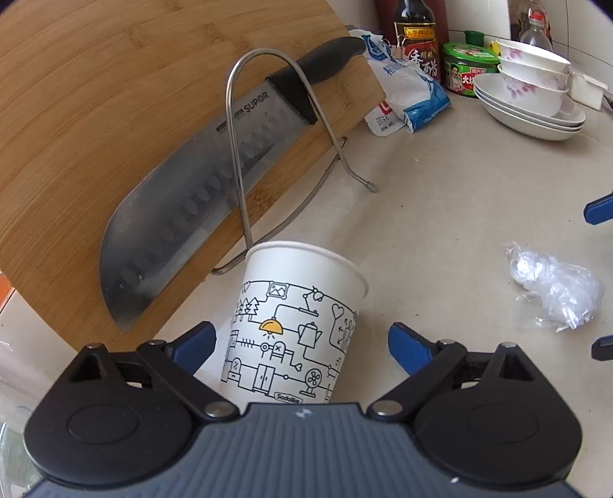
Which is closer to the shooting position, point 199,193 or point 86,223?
point 86,223

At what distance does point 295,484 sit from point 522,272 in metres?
0.186

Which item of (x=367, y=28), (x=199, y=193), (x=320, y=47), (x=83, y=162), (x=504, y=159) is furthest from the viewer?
(x=367, y=28)

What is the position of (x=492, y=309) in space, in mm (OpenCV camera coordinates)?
(124, 34, 156)

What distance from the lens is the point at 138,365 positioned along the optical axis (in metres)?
0.080

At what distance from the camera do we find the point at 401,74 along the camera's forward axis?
0.946 ft

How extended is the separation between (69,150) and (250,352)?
134 mm

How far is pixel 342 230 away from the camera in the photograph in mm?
232

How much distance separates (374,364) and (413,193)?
0.159 metres

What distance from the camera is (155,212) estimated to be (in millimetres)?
130

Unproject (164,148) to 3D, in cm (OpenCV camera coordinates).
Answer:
(-7.4, -5.8, 13.3)

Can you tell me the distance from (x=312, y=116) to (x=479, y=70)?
0.354m

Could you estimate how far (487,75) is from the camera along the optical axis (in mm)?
299

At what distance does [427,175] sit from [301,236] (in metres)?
0.139

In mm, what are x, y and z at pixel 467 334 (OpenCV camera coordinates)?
(101, 47, 152)

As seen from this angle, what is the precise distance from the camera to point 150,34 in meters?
0.116

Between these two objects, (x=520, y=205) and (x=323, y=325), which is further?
(x=520, y=205)

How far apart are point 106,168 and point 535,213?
0.315 meters

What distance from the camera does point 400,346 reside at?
4.90 inches

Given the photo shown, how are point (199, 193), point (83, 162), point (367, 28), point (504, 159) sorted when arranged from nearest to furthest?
point (83, 162) < point (199, 193) < point (504, 159) < point (367, 28)

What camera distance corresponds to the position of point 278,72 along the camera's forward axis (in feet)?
0.535

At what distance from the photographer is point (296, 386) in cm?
11.2

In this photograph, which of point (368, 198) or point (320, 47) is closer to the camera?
point (320, 47)
